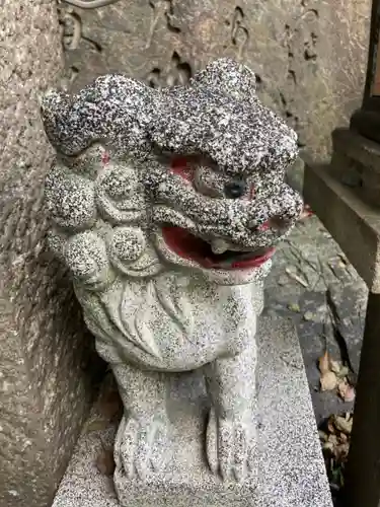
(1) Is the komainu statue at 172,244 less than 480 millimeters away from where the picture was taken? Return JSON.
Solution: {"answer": false}
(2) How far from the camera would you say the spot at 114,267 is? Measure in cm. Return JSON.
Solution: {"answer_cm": 101.7}
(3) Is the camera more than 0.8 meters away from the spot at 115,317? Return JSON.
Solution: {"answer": true}
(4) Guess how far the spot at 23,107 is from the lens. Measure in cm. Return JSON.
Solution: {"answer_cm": 120.0}
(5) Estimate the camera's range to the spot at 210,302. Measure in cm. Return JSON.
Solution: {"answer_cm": 106.0}
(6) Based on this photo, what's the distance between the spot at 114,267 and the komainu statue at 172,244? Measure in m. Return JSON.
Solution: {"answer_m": 0.078}
